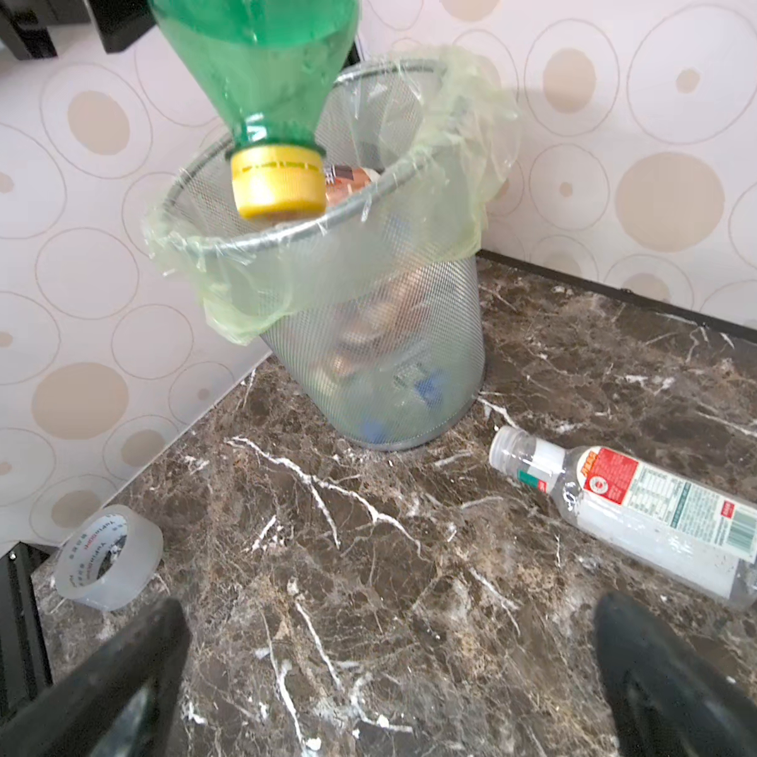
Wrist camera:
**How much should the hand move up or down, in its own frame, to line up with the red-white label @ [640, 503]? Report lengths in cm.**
Down by 13.2 centimetres

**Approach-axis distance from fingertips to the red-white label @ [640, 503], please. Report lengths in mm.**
181 millimetres

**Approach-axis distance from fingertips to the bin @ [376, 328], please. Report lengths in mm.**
271 millimetres

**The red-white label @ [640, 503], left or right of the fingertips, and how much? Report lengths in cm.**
Right by 18.6 centimetres

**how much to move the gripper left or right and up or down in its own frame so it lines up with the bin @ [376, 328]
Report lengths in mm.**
Left by 13 millimetres, down by 38 millimetres

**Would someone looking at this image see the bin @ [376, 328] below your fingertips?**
No

